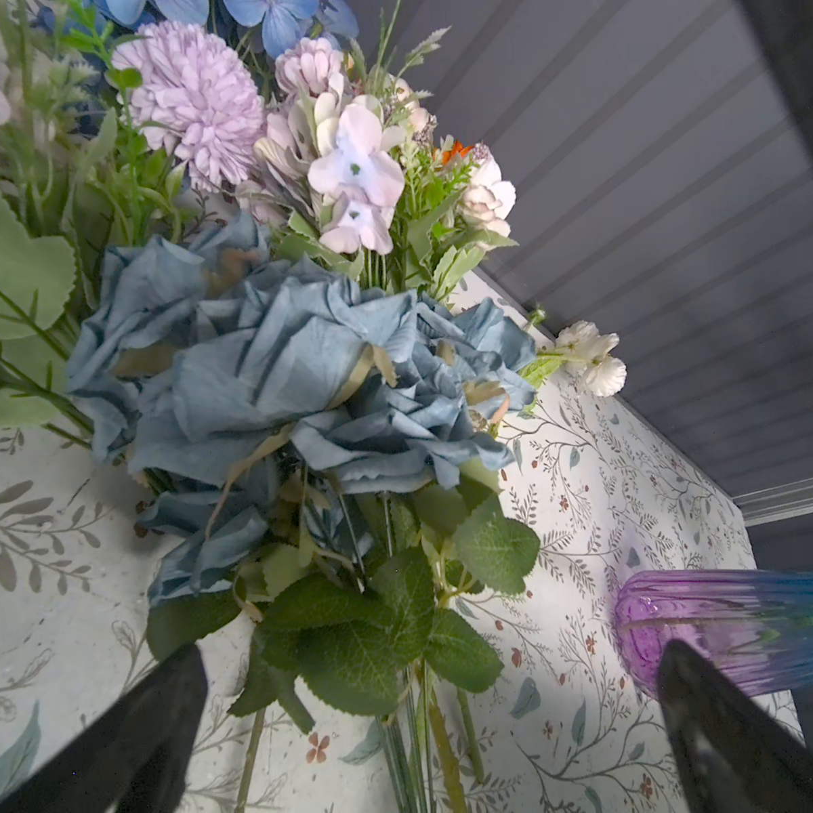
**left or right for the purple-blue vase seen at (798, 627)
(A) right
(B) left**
(A)

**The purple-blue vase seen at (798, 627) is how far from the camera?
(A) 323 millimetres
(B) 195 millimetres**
(A)

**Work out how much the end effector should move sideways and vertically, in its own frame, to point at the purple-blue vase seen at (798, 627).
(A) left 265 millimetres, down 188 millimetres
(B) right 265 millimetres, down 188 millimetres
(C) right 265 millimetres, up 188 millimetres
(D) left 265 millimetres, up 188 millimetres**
(B)

